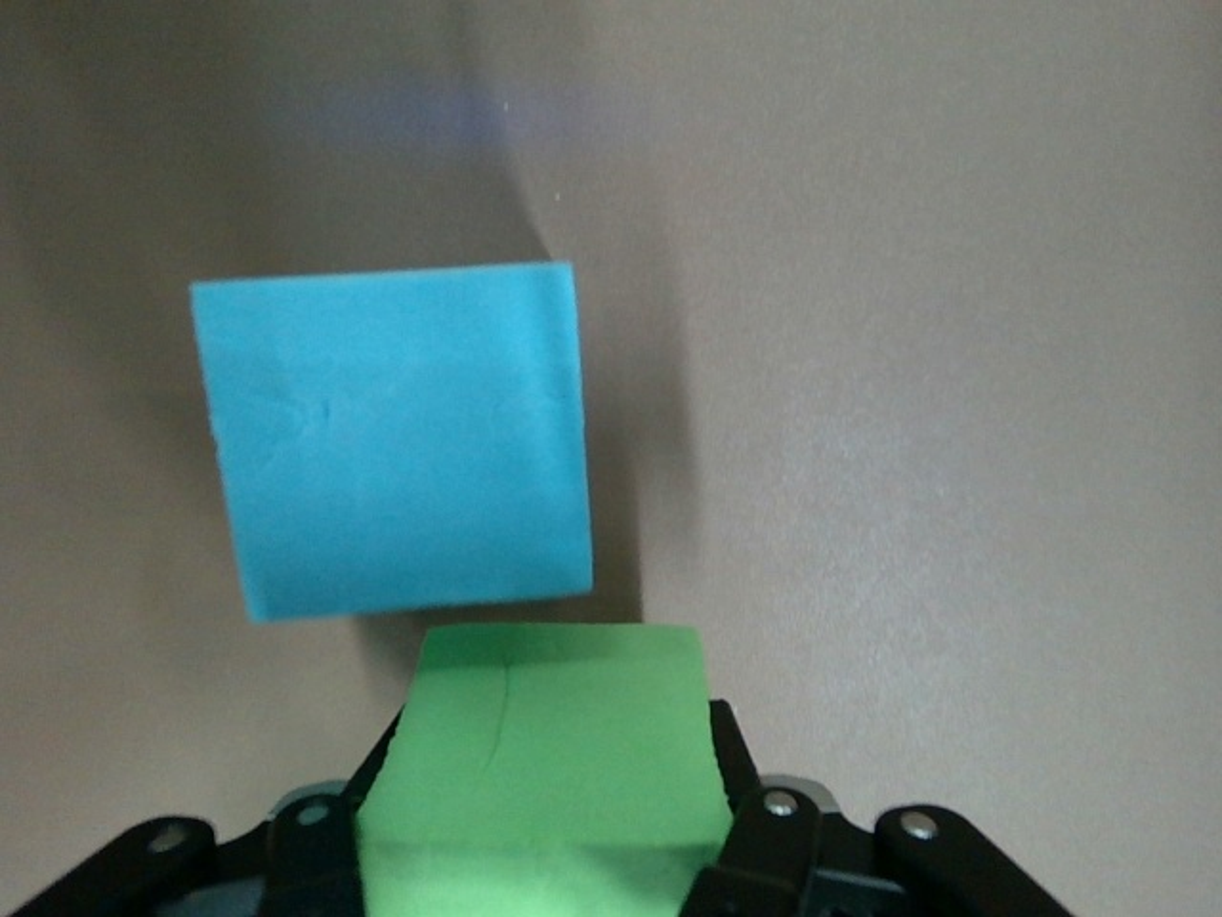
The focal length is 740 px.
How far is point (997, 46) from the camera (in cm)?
16.4
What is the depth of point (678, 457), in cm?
19.0
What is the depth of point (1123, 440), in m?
0.186
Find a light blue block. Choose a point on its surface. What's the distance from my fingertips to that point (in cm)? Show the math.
Where the fingertips would meet: at (566, 730), depth ≈ 16.4 cm
Light blue block: at (401, 428), depth ≈ 12.3 cm
Ahead = object depth − fingertip depth = 12.3 − 16.4 = -4.1 cm
Right of the fingertips ≈ -2.5 cm
Down from the fingertips ≈ -6.5 cm
Total distance = √(ahead² + right² + down²) = √((-4.1)² + (-2.5)² + (-6.5)²) = 8.1 cm
